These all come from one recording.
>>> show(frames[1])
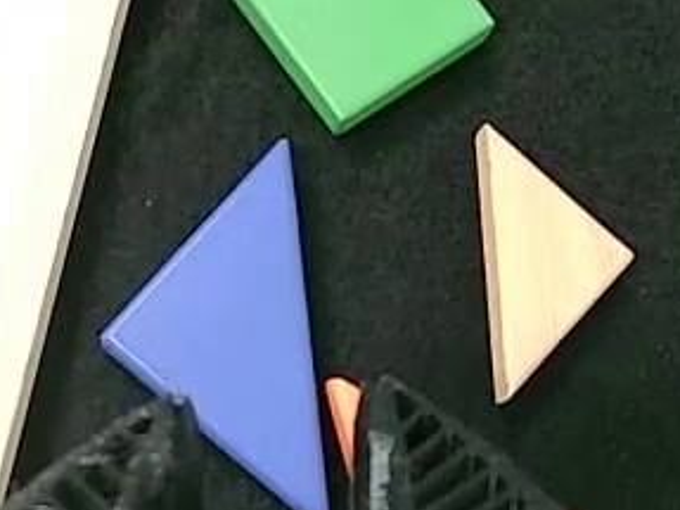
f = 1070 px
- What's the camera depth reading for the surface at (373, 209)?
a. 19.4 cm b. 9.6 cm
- a. 19.4 cm
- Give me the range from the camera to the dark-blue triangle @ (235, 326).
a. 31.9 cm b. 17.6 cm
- b. 17.6 cm
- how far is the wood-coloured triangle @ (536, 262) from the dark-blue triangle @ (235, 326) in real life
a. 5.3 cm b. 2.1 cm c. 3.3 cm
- a. 5.3 cm
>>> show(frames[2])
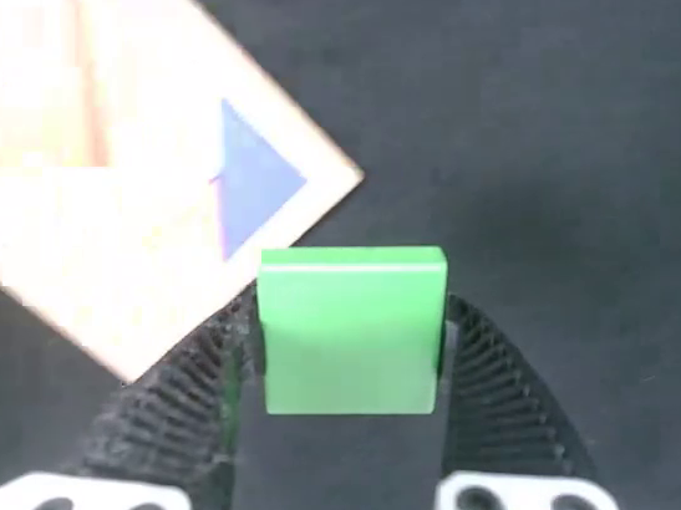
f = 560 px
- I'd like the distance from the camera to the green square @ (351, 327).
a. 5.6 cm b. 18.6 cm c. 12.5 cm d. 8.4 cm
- c. 12.5 cm
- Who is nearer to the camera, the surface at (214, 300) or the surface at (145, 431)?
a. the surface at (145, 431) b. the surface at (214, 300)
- a. the surface at (145, 431)
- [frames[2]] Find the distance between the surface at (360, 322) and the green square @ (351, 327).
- 0.2 cm.
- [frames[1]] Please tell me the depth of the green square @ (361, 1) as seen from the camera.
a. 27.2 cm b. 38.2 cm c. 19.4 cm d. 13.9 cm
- c. 19.4 cm
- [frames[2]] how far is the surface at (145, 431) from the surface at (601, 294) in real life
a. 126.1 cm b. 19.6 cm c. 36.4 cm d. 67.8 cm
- b. 19.6 cm
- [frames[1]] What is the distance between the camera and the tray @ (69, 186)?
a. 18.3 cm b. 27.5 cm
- a. 18.3 cm
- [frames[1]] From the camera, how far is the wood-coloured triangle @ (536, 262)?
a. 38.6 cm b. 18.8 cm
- b. 18.8 cm
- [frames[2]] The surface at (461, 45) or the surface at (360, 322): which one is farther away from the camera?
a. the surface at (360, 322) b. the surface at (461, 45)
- b. the surface at (461, 45)
